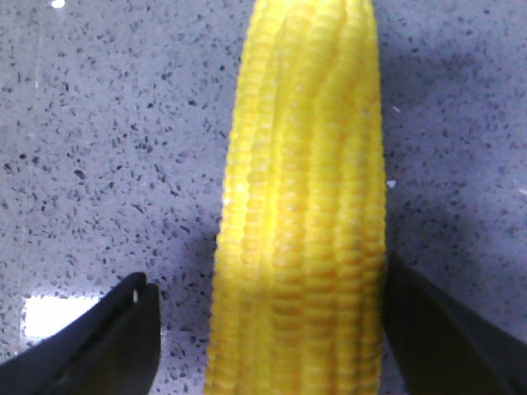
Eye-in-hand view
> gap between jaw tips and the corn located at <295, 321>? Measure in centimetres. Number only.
1.4
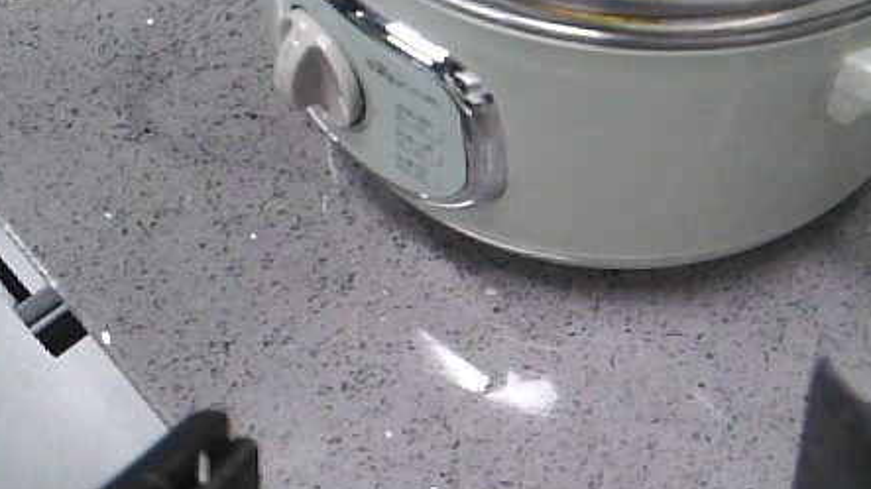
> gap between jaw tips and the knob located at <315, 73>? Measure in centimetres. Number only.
20.2
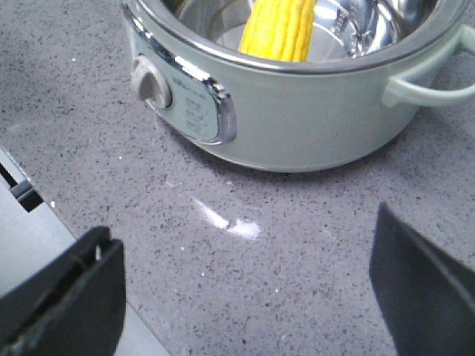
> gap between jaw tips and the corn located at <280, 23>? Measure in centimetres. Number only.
23.4
